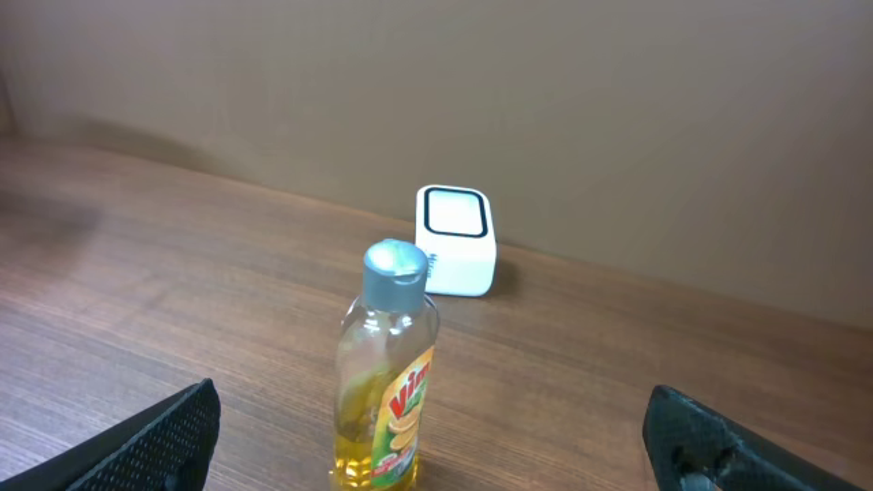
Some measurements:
lateral offset of the bottle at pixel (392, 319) from the gripper fingers in inches? Positive means left. -> 0.8
How far forward, along the gripper's axis, is the bottle from the tips of the jaws in inches? -> 4.1
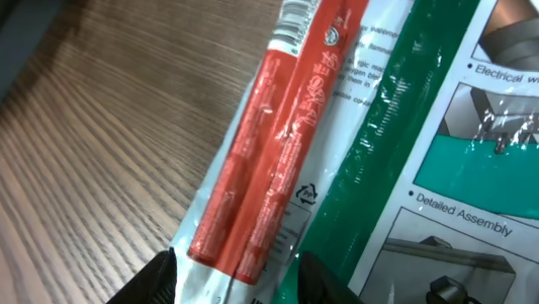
lateral offset of the barcode at pixel (301, 1) from the gripper fingers in inches? Positive means left. -> -1.0
How far forward, along the gripper's axis, is the barcode at pixel (301, 1) from the tips of the jaws in inches? -> 2.8
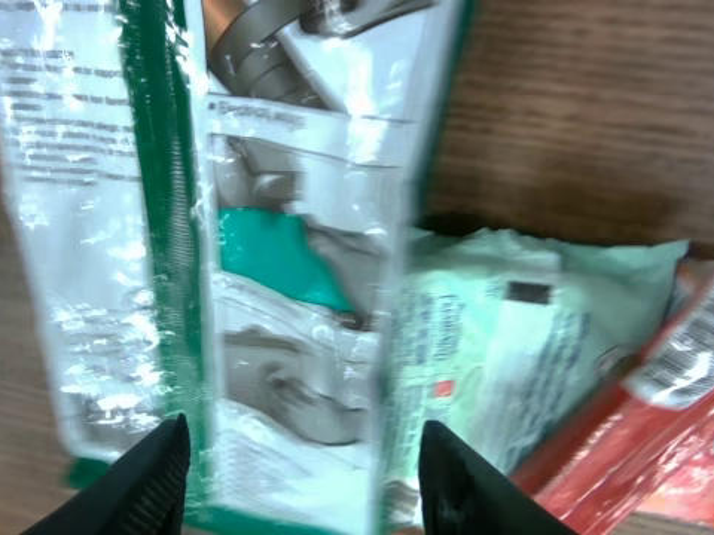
lateral offset of the packet at pixel (643, 428) from the gripper fingers in inches? Use signs: + is left. -> -3.1
How far forward, along the gripper's axis, is the packet at pixel (643, 428) from the tips of the jaws in inches? -> 0.5
